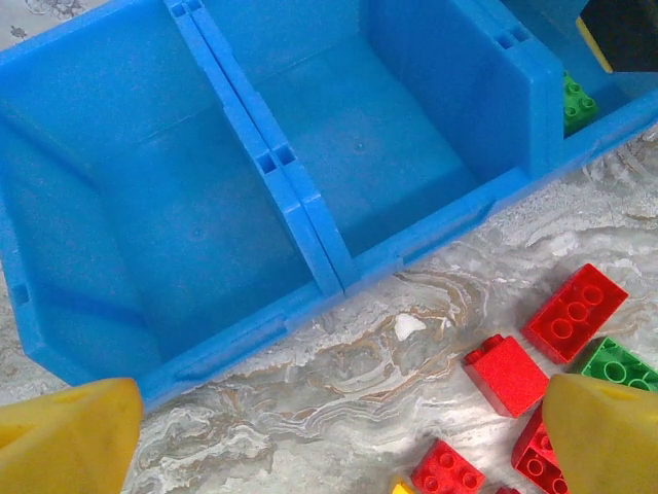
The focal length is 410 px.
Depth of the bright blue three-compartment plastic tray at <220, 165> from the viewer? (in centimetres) 34.5 centimetres
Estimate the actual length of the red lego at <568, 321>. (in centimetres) 6.7 centimetres
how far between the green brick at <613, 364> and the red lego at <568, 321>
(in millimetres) 36 millimetres
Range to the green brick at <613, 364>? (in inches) 9.9 inches
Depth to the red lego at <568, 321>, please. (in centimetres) 26.3 centimetres
